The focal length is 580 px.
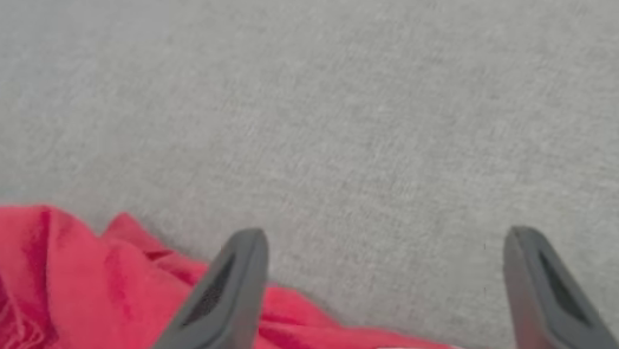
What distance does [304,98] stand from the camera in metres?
0.285

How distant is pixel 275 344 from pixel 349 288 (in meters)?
0.044

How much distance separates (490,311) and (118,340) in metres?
0.124

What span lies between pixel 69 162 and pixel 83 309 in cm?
12.0

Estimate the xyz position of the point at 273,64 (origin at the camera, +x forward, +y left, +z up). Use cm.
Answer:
(30.6, 1.8, 5.7)

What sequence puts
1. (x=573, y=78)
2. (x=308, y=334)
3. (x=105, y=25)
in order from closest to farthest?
(x=308, y=334) < (x=573, y=78) < (x=105, y=25)

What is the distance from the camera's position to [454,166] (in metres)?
0.244

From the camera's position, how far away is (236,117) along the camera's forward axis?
28.8 centimetres

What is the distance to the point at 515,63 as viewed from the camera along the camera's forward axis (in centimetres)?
27.4

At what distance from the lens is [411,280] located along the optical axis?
22.0cm

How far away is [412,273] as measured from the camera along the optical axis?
221 millimetres

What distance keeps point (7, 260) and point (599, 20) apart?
27.9 cm

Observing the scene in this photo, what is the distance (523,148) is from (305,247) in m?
0.101

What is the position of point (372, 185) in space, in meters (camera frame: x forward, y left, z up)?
(0.247, -0.027, -0.004)

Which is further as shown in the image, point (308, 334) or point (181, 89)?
point (181, 89)

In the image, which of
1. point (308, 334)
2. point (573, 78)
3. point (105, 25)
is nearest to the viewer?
point (308, 334)

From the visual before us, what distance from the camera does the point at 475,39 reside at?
0.290 m

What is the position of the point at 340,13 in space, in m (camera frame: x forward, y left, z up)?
(0.323, -0.018, 0.090)

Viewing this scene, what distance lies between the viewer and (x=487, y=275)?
0.703 ft

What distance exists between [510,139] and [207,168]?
136mm

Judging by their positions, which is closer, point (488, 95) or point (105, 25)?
point (488, 95)

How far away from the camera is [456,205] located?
0.233 m
